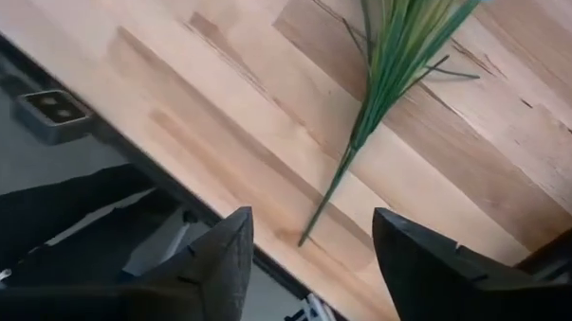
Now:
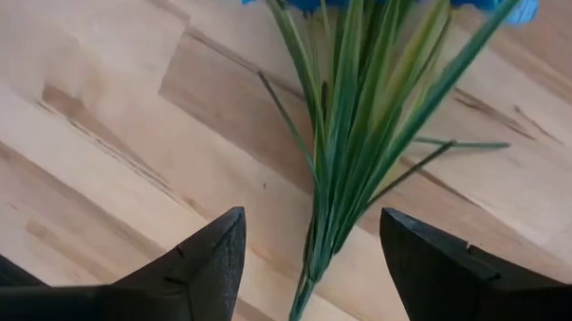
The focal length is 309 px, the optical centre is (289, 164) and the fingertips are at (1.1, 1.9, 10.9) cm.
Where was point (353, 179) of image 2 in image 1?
[391, 81]
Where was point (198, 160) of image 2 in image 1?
[289, 72]
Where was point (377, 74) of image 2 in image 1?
[413, 22]
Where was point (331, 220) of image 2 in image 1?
[373, 109]
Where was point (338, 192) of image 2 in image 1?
[381, 88]
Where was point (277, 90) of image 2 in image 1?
[353, 32]
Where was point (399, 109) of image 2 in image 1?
[423, 40]
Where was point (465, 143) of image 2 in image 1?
[454, 72]
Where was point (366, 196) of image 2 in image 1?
[395, 98]
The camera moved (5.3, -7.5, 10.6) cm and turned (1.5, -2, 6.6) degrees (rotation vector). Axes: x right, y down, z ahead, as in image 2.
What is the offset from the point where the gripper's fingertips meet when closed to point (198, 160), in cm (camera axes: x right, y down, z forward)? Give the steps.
In image 1: (289, 72)
Lens distortion: small
Corrected for the turn = (289, 72) rotated by (-1.5, 2, -6.6) degrees = (290, 81)
Parallax in x = 290 − 198 = 92 px
Pixels from centre = 290 − 289 = 1 px
Depth = (focal length × move right − pixels from centre × move ahead) / parallax = (309 × 5.3 − 1 × 10.6) / 92 = (1637.7 − 10.6) / 92 = 1627.1 / 92 = 17.7 cm
Right of the camera = (x − centre x) × depth / focal length = (198 − 289) × 17.7 / 309 = -5.2 cm
Down from the camera = (y − centre y) × depth / focal length = (160 − 164) × 17.7 / 309 = -0.2 cm
From the fingertips = (right, down, depth) − fingertips = (-5.2, -0.2, 17.7) − (1.1, 1.9, 10.9) = (-6.3, -2.1, 6.8) cm
Would closing now pinch that exact spot? no
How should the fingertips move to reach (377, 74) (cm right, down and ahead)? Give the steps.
In image 1: (413, 22)
Lens distortion: small
Corrected for the turn = (413, 22) rotated by (-1.5, 2, -6.6) degrees = (407, 16)
Parallax in y = 16 − 74 = -58 px
Pixels from centre = 16 − 164 = -148 px
Depth = (focal length × move down − pixels from centre × move ahead) / parallax = (309 × (-7.5) − (-148) × 10.6) / (-58) = (-2317.5 − (-1568.8)) / (-58) = -748.7 / (-58) = 12.9 cm
Right of the camera = (x − centre x) × depth / focal length = (377 − 289) × 12.9 / 309 = 3.7 cm
Down from the camera = (y − centre y) × depth / focal length = (74 − 164) × 12.9 / 309 = -3.8 cm
From the fingertips = (right, down, depth) − fingertips = (3.7, -3.8, 12.9) − (1.1, 1.9, 10.9) = (2.6, -5.7, 2.0) cm
Would closing now pinch that exact spot? no
